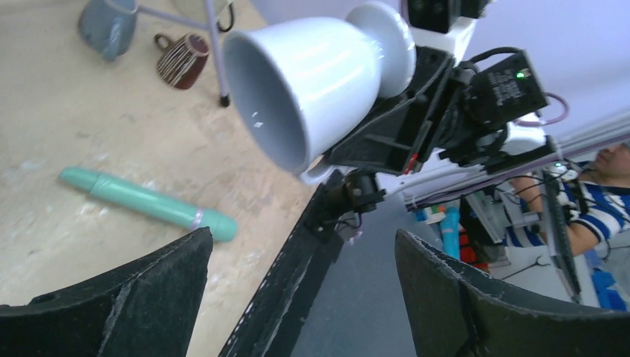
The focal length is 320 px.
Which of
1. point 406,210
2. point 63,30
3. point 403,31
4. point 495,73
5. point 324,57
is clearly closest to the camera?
point 324,57

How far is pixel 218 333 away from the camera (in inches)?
18.46

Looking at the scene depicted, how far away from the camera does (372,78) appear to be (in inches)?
7.46

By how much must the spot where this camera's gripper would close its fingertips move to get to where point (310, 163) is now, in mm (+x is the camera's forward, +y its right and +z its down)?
(30, 3, -34)

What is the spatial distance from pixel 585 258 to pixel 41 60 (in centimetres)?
296.4

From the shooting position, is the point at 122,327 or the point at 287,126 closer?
the point at 122,327

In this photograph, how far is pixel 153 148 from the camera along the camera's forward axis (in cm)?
49.0

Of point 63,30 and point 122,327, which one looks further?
point 63,30

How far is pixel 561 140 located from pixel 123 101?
3.033ft

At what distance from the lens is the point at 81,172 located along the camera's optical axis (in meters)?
0.391

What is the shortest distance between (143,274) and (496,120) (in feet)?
1.015

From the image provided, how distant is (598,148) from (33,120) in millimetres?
1039

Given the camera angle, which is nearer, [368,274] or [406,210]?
[368,274]

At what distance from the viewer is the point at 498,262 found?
2792 millimetres

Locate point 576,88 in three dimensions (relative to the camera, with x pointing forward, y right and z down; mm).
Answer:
(692, 563, -202)

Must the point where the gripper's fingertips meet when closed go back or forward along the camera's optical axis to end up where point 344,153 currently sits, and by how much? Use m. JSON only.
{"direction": "forward", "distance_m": 0.074}

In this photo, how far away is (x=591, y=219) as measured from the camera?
1247 millimetres

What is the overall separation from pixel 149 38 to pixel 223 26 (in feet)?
0.607

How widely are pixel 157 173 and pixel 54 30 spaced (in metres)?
0.240

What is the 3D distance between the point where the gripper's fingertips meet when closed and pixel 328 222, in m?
0.548

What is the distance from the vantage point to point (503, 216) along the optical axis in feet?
4.713

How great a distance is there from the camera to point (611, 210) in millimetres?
1253

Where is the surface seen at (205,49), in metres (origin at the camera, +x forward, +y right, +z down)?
(0.515, -0.186, -0.213)

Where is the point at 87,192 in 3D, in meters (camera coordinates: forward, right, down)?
(0.409, -0.301, 0.014)

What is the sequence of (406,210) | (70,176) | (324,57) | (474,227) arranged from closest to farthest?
(324,57) < (70,176) < (406,210) < (474,227)

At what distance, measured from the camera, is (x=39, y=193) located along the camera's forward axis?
0.375 meters

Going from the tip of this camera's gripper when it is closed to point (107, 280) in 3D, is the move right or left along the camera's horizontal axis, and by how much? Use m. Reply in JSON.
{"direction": "left", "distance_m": 0.049}
